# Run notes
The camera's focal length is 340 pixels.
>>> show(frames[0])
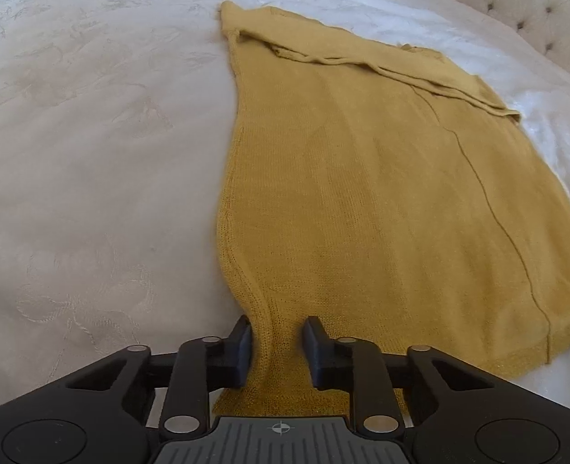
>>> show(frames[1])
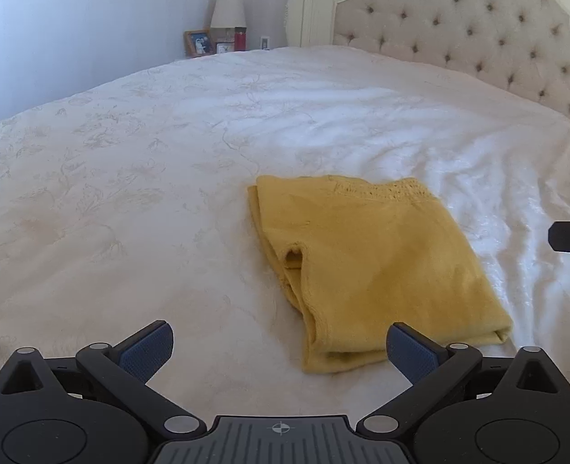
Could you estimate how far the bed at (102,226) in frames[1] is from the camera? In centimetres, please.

Roughly 29.9 cm from the viewpoint.

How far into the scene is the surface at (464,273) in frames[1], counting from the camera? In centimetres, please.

The camera is 27.9 cm from the surface at (464,273) in frames[1].

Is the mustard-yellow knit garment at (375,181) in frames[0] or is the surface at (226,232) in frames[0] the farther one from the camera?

the mustard-yellow knit garment at (375,181) in frames[0]

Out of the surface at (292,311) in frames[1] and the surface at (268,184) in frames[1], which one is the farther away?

My answer is the surface at (268,184) in frames[1].

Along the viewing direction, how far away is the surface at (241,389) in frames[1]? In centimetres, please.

The depth is 20.7 cm.

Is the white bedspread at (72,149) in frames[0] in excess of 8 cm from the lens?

Yep

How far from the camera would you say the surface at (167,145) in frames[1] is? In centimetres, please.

Estimated at 46.0 cm.

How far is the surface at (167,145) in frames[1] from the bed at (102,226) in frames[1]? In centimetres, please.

Somewhere around 20.1 cm.

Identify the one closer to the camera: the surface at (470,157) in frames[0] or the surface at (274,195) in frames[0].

Looks like the surface at (274,195) in frames[0].

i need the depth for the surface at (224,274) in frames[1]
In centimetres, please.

Maybe 28.5 cm.

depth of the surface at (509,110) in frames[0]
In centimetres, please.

37.9 cm.

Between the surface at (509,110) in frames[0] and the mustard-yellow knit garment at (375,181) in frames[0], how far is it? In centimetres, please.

Straight line: 34.8 cm.

